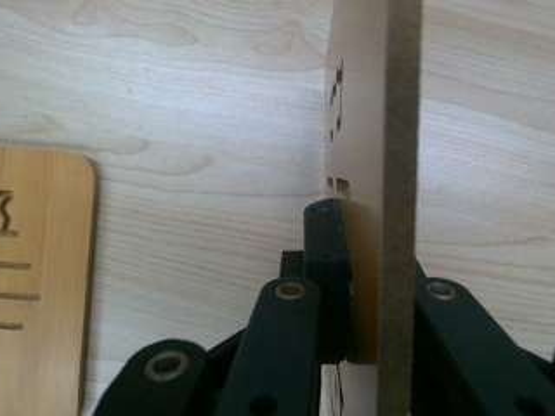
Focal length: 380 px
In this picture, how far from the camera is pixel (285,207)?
19.3 centimeters.
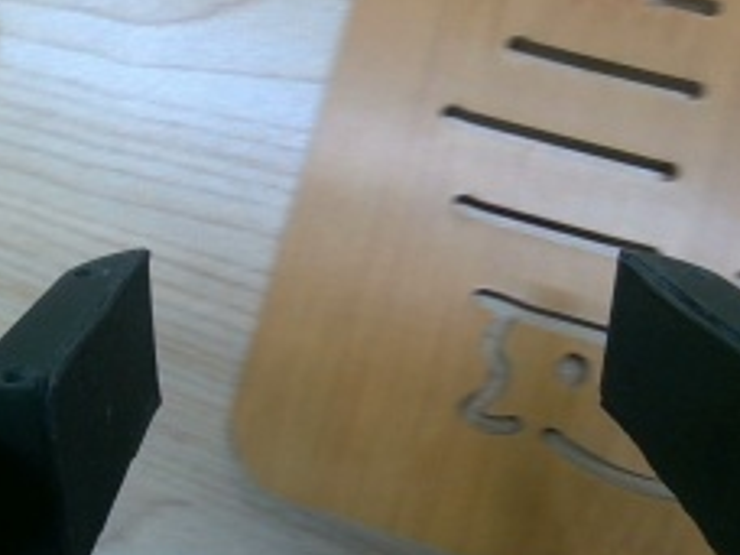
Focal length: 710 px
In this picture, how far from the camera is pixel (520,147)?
12.8 centimeters.
